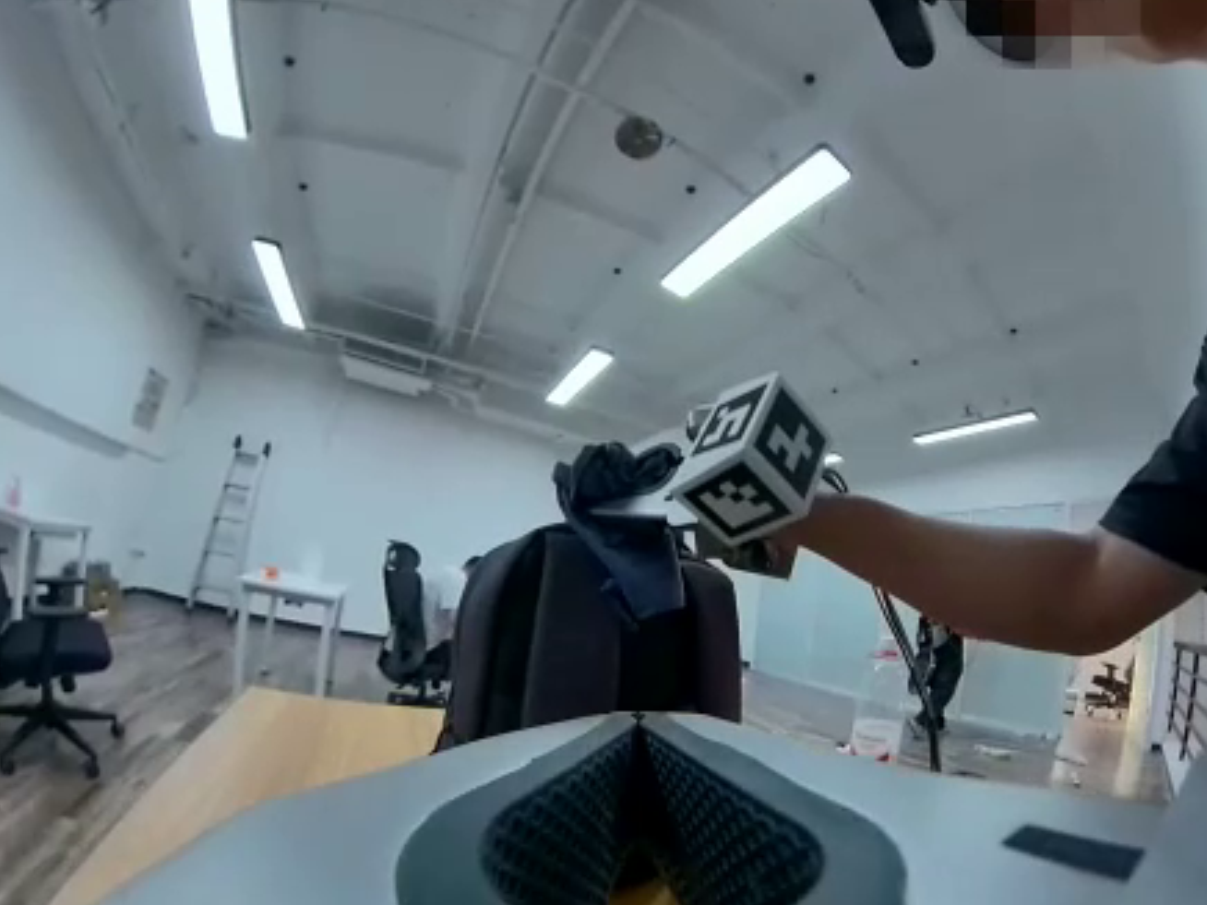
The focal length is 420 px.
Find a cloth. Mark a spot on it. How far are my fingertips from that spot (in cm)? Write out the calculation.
Where the fingertips would meet: at (663, 704), depth ≈ 11.0 cm
Cloth: at (635, 549), depth ≈ 35.4 cm
Forward = object depth - fingertip depth = 35.4 - 11.0 = 24.4 cm
Right of the fingertips ≈ -0.7 cm
Down from the fingertips ≈ -2.1 cm
Total distance = sqrt(forward^2 + right^2 + down^2) = sqrt(24.4^2 + (-0.7)^2 + (-2.1)^2) = 24.5 cm
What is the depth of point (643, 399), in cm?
540.2
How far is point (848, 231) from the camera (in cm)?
251.9
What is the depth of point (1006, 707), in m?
3.328
